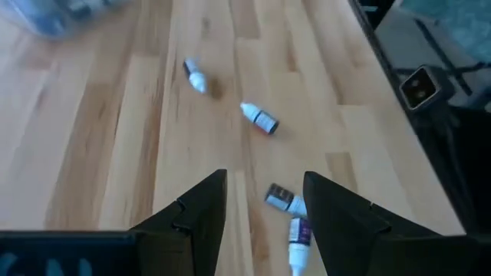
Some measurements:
* **distance from fingertips to the bottle located at (263, 119):** 6.9 inches.
